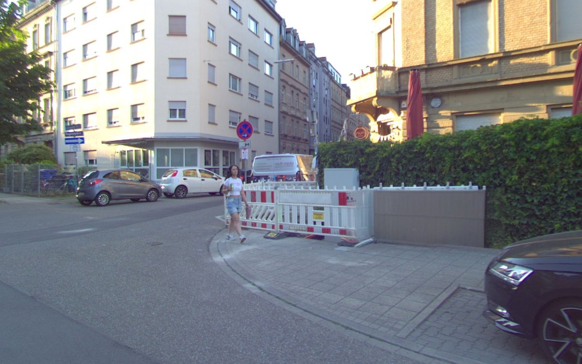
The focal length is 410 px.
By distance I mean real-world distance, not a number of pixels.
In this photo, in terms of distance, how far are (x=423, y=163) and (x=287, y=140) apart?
119 ft

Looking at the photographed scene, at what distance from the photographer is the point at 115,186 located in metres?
16.7

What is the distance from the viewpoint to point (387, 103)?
51.6ft

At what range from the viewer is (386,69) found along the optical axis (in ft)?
50.4

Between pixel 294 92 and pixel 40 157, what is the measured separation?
26.5m

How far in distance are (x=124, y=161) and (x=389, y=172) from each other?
82.3ft

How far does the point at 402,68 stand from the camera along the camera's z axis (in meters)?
15.5

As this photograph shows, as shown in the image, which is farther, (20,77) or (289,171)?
(20,77)

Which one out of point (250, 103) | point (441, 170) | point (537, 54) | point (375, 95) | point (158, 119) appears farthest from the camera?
point (250, 103)

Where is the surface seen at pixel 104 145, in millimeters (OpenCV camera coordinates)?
(-13234, -2510, 28528)

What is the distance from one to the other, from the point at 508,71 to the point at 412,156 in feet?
24.8

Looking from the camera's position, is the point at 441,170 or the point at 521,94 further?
the point at 521,94

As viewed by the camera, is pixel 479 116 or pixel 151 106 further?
pixel 151 106

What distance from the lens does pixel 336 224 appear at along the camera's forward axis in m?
9.02

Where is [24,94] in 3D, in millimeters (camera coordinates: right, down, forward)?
(-12492, -3966, 18576)

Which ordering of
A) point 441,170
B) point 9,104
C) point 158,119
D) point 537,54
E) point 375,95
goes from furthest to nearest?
point 158,119
point 9,104
point 375,95
point 537,54
point 441,170

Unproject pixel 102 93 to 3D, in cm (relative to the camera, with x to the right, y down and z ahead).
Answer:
(-1445, -657, 3050)

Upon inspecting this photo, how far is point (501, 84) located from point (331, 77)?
172 feet

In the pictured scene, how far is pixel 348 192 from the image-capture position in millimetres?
7819

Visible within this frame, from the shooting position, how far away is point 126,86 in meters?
28.2

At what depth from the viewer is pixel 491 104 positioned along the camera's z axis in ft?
45.2

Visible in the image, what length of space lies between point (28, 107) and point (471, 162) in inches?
707

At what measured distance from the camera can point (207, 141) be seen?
86.3 ft
